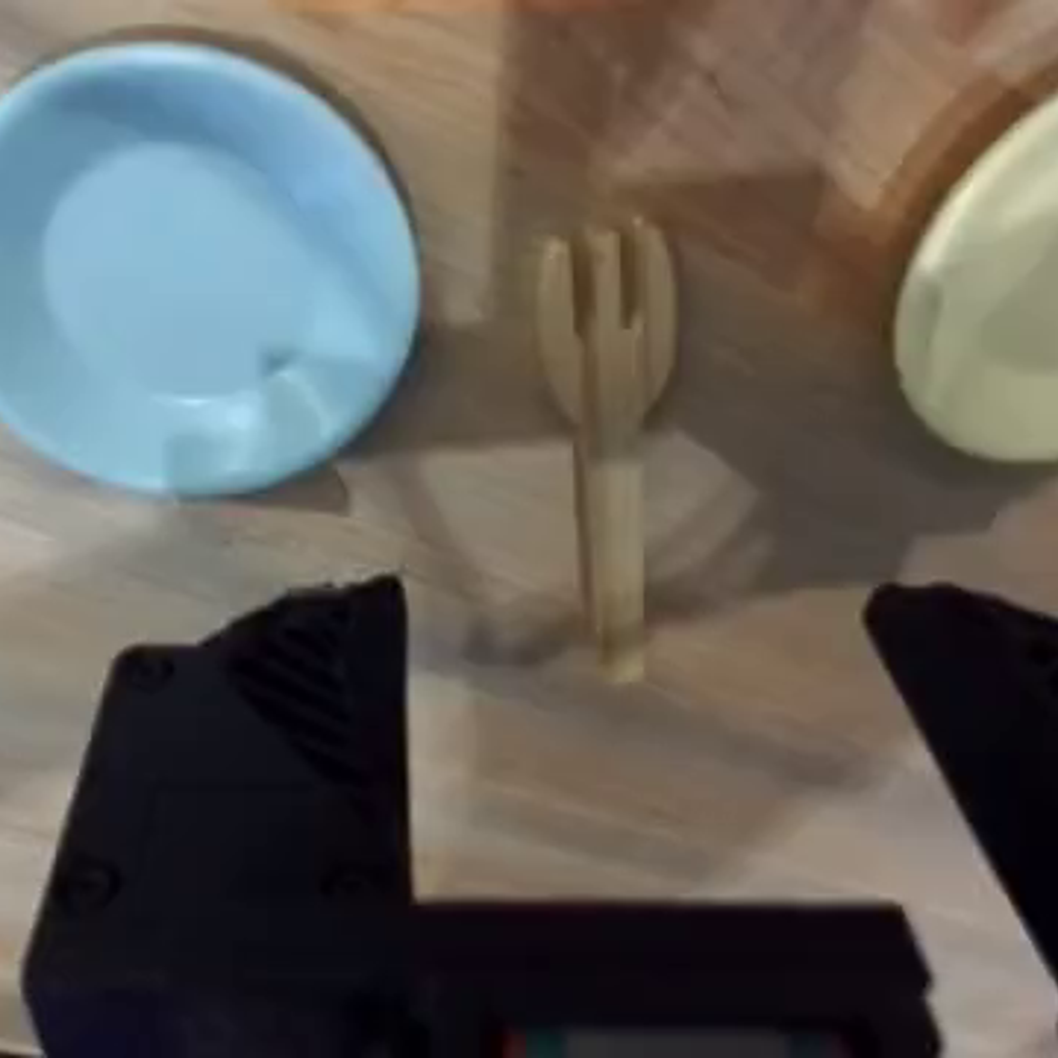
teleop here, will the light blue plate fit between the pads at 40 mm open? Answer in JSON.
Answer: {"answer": false}
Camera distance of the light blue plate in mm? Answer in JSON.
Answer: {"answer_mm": 184}
